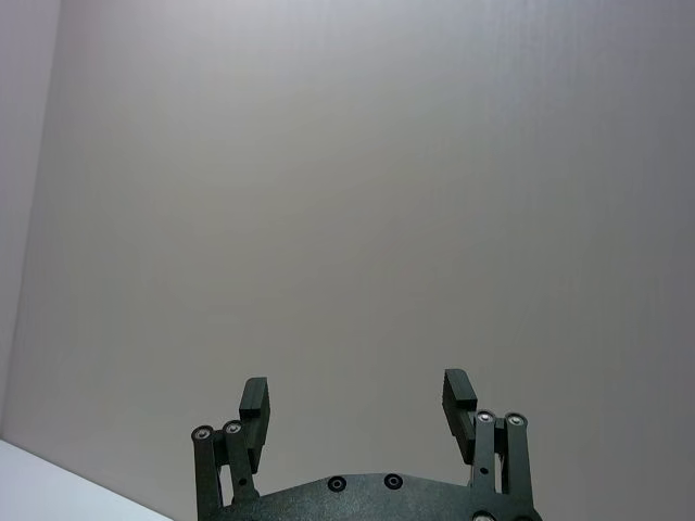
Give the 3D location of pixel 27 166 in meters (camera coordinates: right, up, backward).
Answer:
(-0.474, 0.141, -0.634)

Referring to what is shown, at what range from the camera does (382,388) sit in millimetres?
411

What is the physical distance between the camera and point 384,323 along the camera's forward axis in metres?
0.416

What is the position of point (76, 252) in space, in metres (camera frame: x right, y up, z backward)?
(-0.404, 0.013, -0.639)

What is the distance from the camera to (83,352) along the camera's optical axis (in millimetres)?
612

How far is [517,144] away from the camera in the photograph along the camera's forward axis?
37.1cm

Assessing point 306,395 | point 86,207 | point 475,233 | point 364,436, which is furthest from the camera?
point 86,207

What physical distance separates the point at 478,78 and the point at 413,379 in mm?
284

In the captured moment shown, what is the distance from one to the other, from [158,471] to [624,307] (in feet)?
1.795

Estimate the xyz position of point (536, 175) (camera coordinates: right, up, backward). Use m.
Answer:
(0.163, 0.073, -0.361)

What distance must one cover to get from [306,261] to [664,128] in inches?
13.04

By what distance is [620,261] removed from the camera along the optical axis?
324 mm

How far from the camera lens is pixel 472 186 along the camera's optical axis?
387 millimetres

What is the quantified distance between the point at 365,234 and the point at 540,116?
18.9 cm

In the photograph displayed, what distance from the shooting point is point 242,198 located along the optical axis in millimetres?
507

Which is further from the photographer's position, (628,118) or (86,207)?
(86,207)

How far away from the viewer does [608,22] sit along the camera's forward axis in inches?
13.56

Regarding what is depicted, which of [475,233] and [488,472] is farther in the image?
[475,233]

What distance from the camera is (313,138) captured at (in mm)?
469

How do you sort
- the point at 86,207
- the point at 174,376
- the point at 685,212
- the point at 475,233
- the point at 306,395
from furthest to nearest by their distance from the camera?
the point at 86,207 → the point at 174,376 → the point at 306,395 → the point at 475,233 → the point at 685,212

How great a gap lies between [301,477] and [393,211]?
29.1 centimetres

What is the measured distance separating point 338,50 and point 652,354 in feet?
1.337

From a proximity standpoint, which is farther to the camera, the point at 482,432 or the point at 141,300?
the point at 141,300
